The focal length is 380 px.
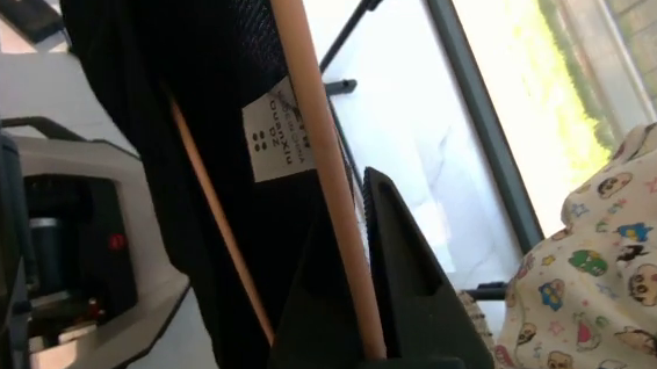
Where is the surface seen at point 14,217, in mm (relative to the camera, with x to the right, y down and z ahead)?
(-269, 28, 314)

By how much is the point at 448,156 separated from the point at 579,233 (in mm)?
683

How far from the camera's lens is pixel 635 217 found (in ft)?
1.520

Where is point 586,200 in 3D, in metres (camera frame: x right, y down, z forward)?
(0.362, 0.022, 0.527)

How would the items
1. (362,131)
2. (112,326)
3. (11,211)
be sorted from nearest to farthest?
(11,211)
(112,326)
(362,131)

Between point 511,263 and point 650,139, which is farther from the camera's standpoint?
point 511,263

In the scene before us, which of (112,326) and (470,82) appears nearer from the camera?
(112,326)

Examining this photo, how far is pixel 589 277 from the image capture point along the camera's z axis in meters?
0.442

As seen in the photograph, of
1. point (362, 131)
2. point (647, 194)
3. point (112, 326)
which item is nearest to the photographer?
point (647, 194)

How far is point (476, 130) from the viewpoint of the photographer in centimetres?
121.3

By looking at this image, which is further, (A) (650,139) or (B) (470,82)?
(B) (470,82)

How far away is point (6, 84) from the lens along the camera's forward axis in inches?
32.18

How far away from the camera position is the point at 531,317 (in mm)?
478

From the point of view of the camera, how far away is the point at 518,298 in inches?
20.16

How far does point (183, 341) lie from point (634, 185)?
2.783 ft

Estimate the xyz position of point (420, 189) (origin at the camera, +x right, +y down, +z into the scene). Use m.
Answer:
(0.267, 0.015, 1.099)

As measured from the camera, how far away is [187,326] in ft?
2.660

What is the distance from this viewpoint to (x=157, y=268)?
73.3 cm

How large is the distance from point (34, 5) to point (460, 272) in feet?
4.155

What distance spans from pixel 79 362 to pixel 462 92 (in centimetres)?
122.9

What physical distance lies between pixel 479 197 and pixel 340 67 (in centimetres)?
57.7

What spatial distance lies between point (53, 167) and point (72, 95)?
27.6 centimetres

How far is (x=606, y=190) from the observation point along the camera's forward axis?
51.2 cm
